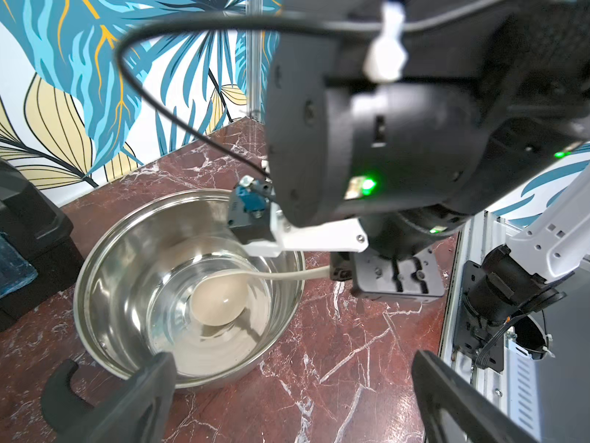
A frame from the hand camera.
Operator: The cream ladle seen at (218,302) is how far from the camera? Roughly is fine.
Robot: It's about 37 cm away.
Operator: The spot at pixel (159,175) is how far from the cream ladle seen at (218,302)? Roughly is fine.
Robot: Around 37 cm, point to point.
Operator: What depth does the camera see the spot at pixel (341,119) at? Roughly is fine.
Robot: I'd estimate 6 cm.
